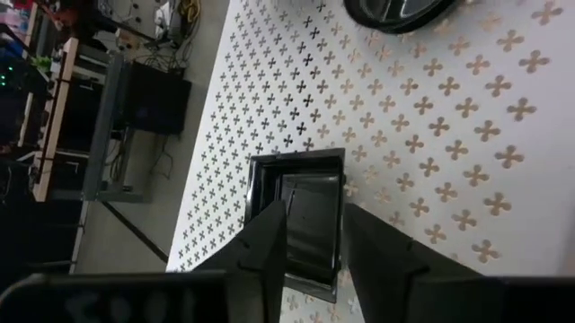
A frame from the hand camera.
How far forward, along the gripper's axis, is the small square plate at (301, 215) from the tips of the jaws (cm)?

3.1 cm

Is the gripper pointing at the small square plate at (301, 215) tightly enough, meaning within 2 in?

yes

